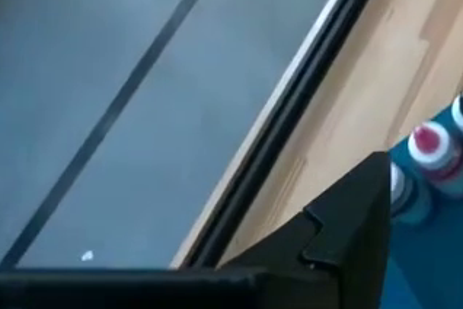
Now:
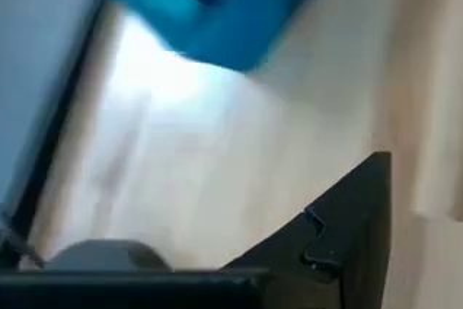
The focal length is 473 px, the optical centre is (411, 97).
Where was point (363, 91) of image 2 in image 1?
out of view
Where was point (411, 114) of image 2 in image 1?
out of view
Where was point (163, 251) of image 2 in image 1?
out of view
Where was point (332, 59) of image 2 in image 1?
out of view
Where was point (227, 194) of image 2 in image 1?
out of view
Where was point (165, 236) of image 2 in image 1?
out of view
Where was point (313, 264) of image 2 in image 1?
on the gripper
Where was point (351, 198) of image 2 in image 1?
on the gripper
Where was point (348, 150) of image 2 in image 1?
out of view
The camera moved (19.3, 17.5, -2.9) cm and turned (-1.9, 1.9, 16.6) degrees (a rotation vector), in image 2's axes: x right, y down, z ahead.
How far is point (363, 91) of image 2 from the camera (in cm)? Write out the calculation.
Same point in image 1: out of view, so can't triangulate
Depth ≈ 34.2 cm
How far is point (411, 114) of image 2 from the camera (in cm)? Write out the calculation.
Same point in image 1: out of view, so can't triangulate
Depth ≈ 32.4 cm
